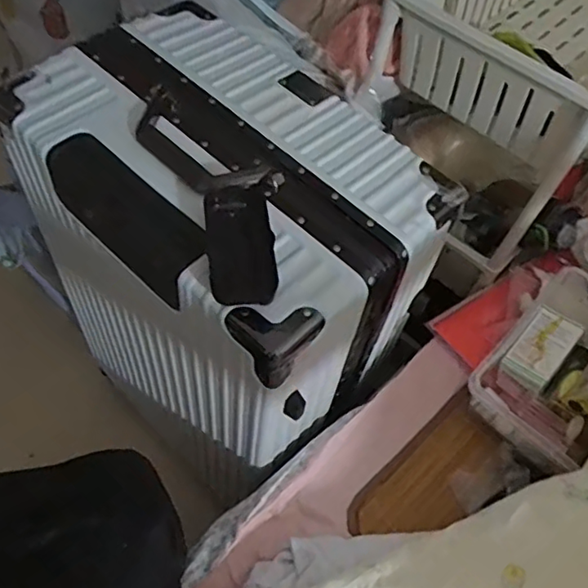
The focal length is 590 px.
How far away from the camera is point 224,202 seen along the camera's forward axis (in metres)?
0.501

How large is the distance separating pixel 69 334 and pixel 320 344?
37.32 inches

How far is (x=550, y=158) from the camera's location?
0.623 m

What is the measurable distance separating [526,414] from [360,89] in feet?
1.416

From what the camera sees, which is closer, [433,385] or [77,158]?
[77,158]

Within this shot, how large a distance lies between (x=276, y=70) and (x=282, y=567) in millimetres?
516

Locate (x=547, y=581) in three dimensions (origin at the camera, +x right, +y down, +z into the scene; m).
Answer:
(0.211, 0.240, 0.493)

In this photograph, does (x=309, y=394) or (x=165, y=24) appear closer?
(x=309, y=394)

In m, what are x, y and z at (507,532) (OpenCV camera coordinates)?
(0.189, 0.211, 0.524)

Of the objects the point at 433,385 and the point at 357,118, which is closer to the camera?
the point at 357,118

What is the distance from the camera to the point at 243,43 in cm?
65.6

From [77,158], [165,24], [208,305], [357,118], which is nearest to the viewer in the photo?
[208,305]

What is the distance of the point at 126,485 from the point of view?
560 millimetres

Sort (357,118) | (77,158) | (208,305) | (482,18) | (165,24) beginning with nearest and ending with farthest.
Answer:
(208,305), (77,158), (357,118), (165,24), (482,18)

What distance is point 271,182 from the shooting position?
52.7cm

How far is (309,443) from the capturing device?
0.688 meters

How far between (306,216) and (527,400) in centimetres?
32.4

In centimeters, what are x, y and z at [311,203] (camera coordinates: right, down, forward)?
(1.6, -8.0, 52.8)

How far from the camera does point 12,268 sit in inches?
42.41

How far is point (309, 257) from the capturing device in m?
0.496

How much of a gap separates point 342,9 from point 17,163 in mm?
416

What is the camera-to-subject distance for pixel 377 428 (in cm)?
68.8

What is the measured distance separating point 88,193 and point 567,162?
0.469 meters
